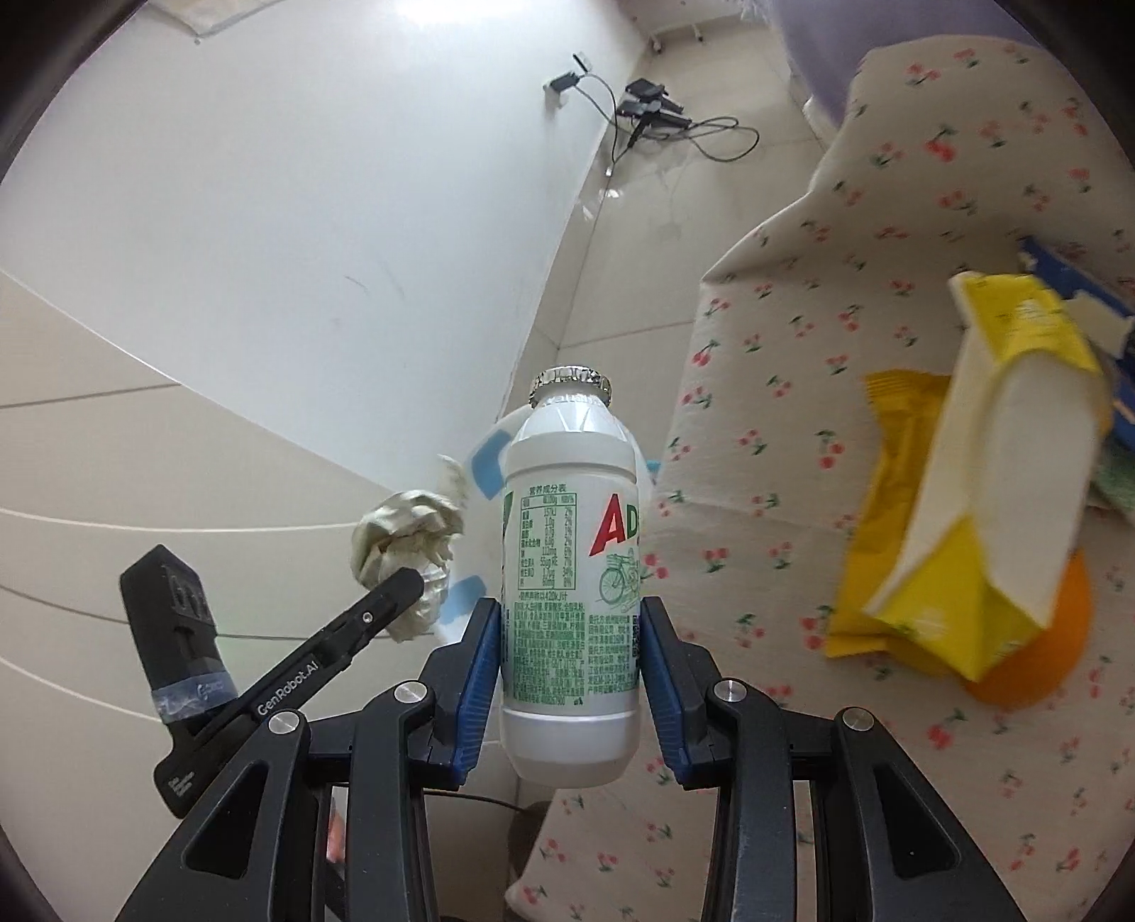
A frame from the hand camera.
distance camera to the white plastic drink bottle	4.0 in.
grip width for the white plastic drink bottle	1.3 in.
